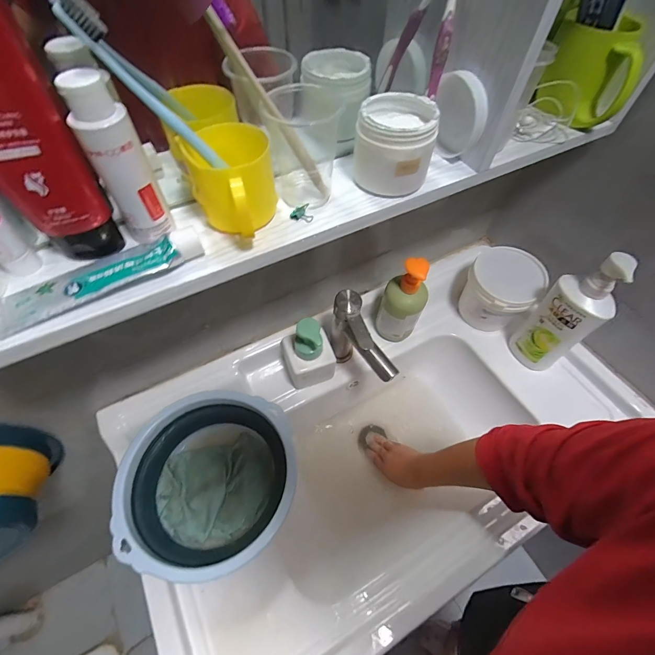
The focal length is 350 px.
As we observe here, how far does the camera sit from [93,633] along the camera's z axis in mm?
1081

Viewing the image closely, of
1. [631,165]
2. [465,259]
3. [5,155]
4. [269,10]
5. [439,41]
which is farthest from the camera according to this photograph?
[269,10]

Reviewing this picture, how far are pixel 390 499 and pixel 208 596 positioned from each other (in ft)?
1.11

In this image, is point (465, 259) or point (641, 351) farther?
point (465, 259)

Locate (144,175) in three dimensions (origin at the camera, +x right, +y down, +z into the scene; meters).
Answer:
(-0.144, -0.120, 0.273)

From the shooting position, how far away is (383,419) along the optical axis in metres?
0.72

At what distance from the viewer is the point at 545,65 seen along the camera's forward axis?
34.0 cm

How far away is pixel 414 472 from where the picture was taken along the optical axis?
0.56 meters

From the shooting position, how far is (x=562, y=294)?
534mm

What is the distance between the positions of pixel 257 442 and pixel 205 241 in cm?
36.1

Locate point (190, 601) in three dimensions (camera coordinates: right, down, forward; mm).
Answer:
(-178, 356, 450)

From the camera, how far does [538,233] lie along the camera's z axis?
2.220 ft

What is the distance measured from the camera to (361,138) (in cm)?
32.6

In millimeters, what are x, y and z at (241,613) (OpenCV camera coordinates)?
(-112, 374, 453)

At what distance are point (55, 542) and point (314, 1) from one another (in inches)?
59.67

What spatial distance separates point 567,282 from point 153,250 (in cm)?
56.6

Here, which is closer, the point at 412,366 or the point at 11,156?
the point at 11,156

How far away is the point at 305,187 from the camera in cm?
36.9

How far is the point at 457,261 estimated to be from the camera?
724 mm

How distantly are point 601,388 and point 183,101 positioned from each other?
75.3 cm

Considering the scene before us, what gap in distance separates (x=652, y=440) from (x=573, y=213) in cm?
53.3

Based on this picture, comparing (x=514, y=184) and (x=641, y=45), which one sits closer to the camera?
(x=641, y=45)

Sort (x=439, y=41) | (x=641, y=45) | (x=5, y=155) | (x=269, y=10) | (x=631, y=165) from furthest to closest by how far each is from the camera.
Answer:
(x=269, y=10), (x=631, y=165), (x=641, y=45), (x=439, y=41), (x=5, y=155)
